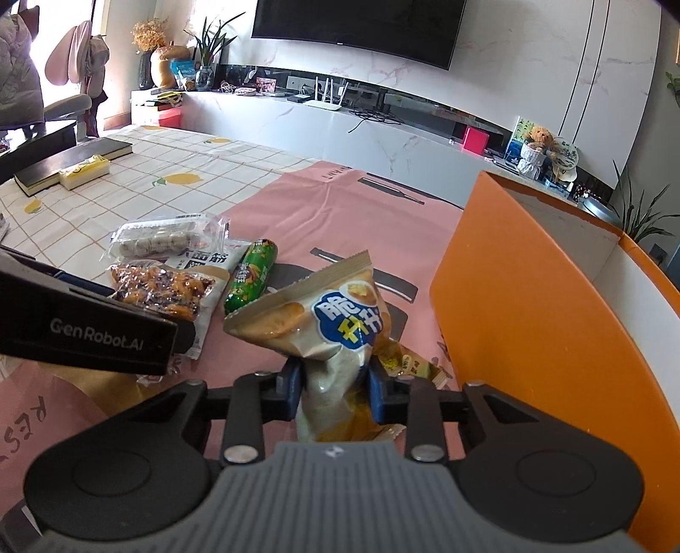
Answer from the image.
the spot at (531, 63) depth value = 112.1 cm
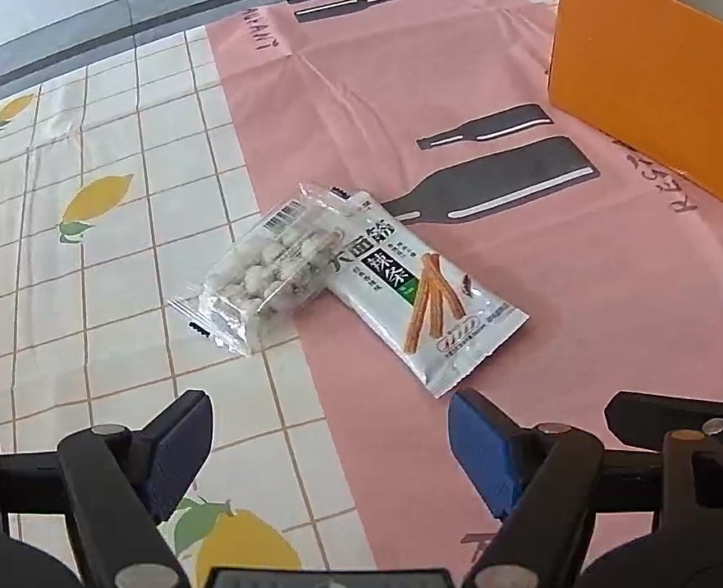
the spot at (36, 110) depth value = 46.7 cm
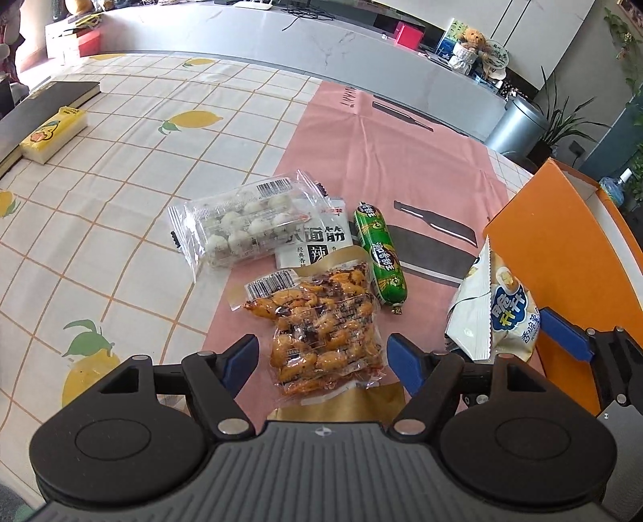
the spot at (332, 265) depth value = 17.9 cm
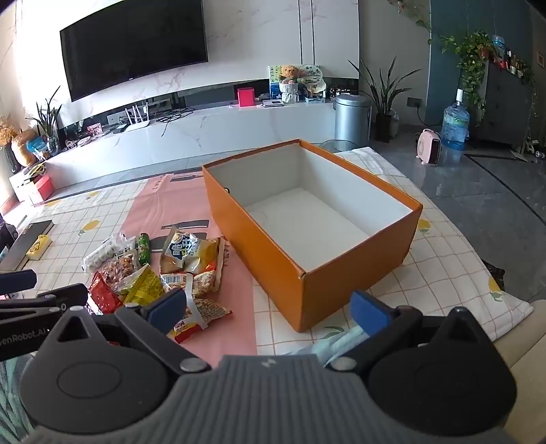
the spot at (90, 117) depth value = 164.9 cm
